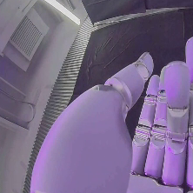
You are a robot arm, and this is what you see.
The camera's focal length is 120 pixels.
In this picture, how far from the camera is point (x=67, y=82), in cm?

150.2 centimeters

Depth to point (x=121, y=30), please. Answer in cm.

120.6 centimeters

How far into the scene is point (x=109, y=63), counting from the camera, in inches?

43.3 inches

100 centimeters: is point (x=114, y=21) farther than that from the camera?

Yes

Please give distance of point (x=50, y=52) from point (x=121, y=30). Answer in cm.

151.4 centimeters

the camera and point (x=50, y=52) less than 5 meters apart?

Yes

